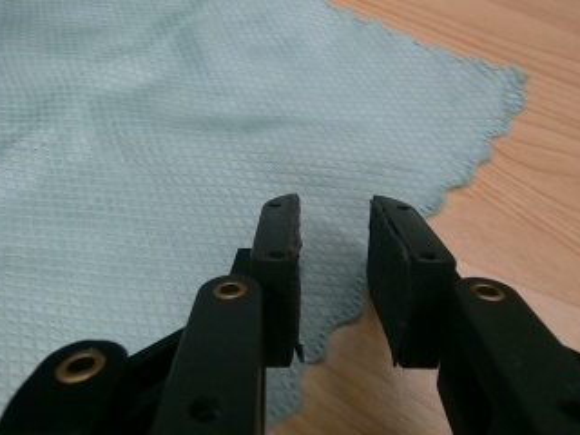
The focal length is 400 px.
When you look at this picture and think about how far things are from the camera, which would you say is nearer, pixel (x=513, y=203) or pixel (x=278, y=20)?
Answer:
Pixel (x=513, y=203)
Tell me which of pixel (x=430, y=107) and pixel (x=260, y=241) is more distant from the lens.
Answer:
Pixel (x=430, y=107)
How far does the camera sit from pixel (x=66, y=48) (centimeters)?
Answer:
15.6 cm
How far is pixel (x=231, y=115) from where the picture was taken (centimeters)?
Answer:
13.9 cm
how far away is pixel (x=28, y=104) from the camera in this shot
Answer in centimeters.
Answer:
14.3 cm
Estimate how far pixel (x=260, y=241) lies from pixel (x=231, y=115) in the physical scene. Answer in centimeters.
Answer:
7.4 cm
